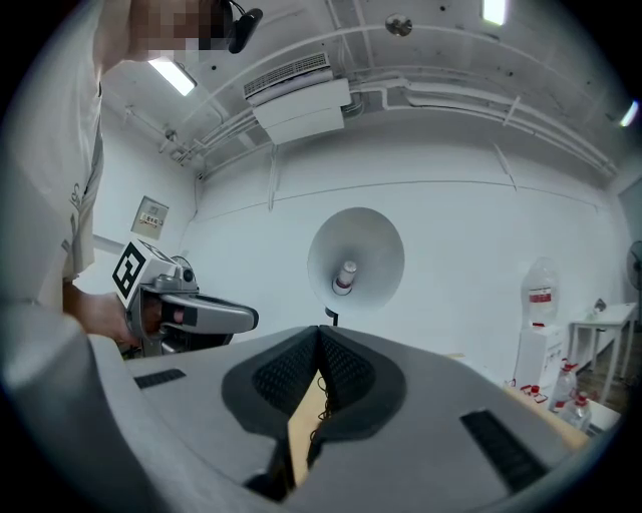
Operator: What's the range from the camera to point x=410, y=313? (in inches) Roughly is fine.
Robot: 38 in
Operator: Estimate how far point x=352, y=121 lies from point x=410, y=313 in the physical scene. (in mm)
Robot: 2246 mm
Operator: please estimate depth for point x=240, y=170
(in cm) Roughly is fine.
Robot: 198 cm
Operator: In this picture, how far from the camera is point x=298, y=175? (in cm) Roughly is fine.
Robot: 157 cm
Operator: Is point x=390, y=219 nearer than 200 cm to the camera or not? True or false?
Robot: True
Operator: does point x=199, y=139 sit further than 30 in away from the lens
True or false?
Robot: True
